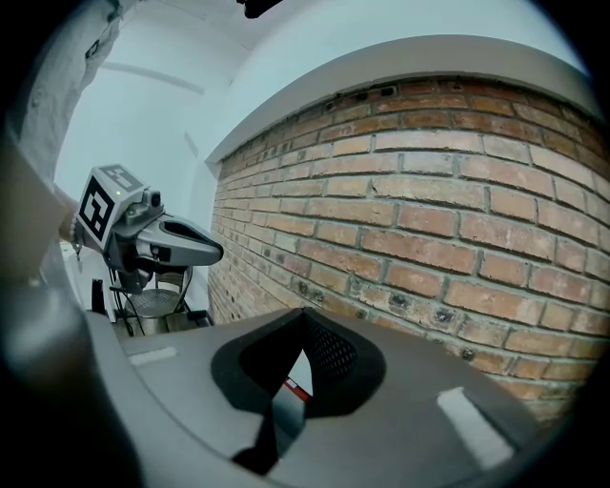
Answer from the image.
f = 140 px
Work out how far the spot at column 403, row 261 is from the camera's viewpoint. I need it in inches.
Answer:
9.9 inches.
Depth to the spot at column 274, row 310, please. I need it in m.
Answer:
0.491 metres.
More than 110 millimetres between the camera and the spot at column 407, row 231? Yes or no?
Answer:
Yes.
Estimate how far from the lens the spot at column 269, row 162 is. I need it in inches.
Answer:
22.1 inches.
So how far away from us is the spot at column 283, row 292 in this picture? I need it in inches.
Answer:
18.2 inches.
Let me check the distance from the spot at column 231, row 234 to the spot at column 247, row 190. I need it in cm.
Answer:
27.8 centimetres.
